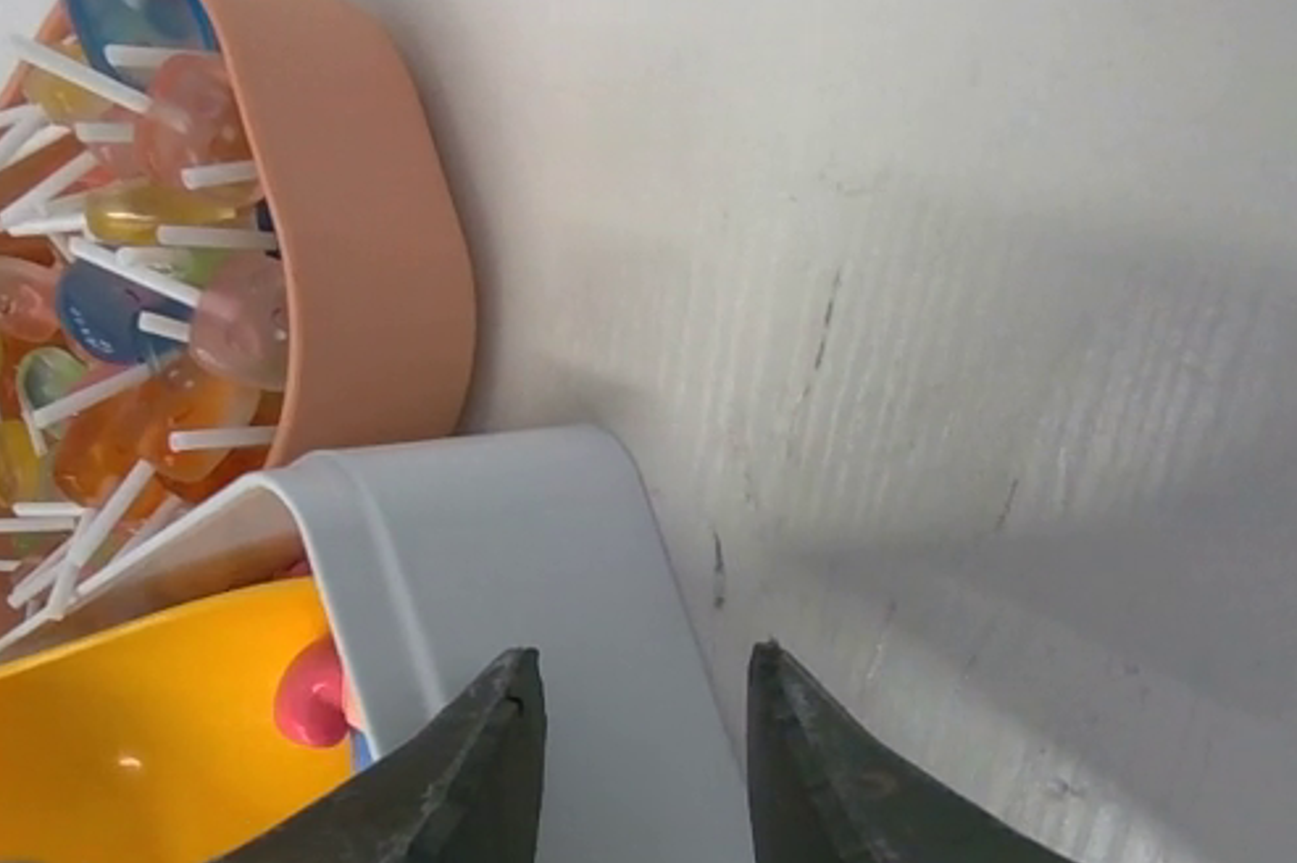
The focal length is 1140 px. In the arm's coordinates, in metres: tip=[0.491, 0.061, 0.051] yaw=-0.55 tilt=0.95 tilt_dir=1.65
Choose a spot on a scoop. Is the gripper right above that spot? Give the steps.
Scoop: pixel (96, 764)
Spot straight below the gripper: (778, 629)
Gap right in the picture ≈ -0.136 m
Gap up in the picture ≈ -0.041 m
Picture right, in the arm's axes = (cos(yaw), sin(yaw)) = (cos(-0.55), sin(-0.55)) = (0.853, -0.523)
Picture up, in the arm's axes = (-sin(yaw), cos(yaw)) = (0.523, 0.853)
Move = gap right × picture right + gap up × picture up = -0.136 × (0.853, -0.523) + (-0.041) × (0.523, 0.853) = (-0.137, 0.036) m
Target = tip + move = (0.491, 0.061) + (-0.137, 0.036) = (0.354, 0.097) m
Length of the move = √((-0.137)² + 0.036²) = 0.142 m
Lined up (within 0.02 m)? 0.142 ≥ 0.02, so no
